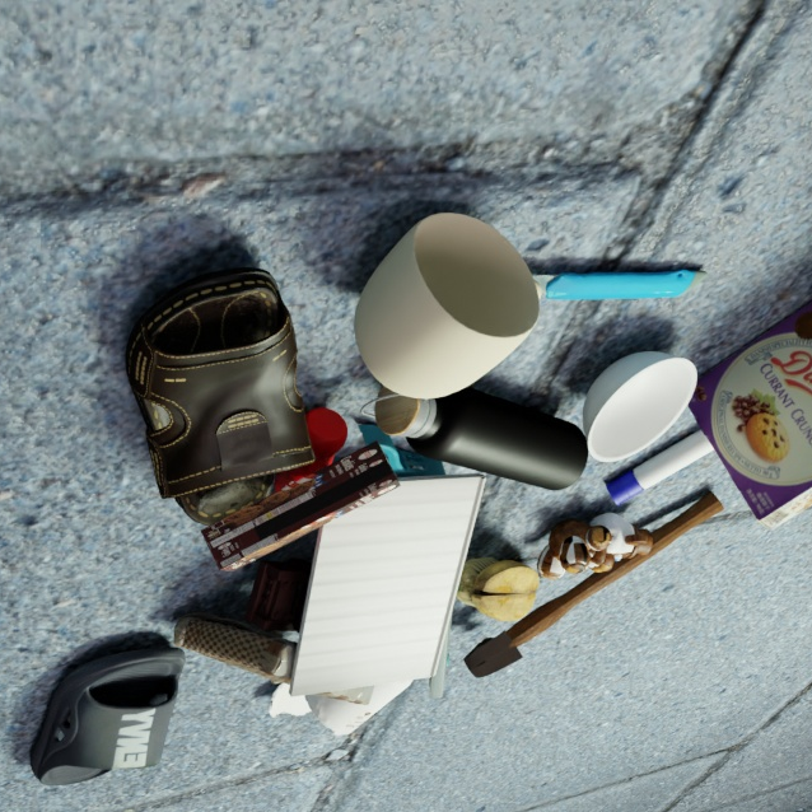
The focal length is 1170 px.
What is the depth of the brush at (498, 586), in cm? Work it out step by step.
Edge pixels: (461, 578), (535, 597)
Real size parallel to the image plane ≈ 7.6 cm
Size in pixels = √((535 − 461)² + (597 − 578)²) = 76 px
Distance = focal length × real size ÷ size in pixels = 1170 × 7.6 ÷ 76 = 117.0 cm
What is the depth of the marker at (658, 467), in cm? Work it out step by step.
Edge pixels: (609, 495), (708, 440)
Real size parallel to the image plane ≈ 10.9 cm
Size in pixels = √((708 − 609)² + (495 − 440)²) = 113 px
Distance = focal length × real size ÷ size in pixels = 1170 × 10.9 ÷ 113 = 112.9 cm
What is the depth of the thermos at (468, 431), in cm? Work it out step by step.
Edge pixels: (375, 402), (586, 458)
Real size parallel to the image plane ≈ 17.1 cm
Size in pixels = √((586 − 375)² + (458 − 402)²) = 218 px
Distance = focal length × real size ÷ size in pixels = 1170 × 17.1 ÷ 218 = 91.8 cm
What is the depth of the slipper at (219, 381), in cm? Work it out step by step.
Edge pixels: (191, 281), (252, 502)
Real size parallel to the image plane ≈ 15.3 cm
Size in pixels = √((252 − 191)² + (502 − 281)²) = 229 px
Distance = focal length × real size ÷ size in pixels = 1170 × 15.3 ÷ 229 = 78.2 cm
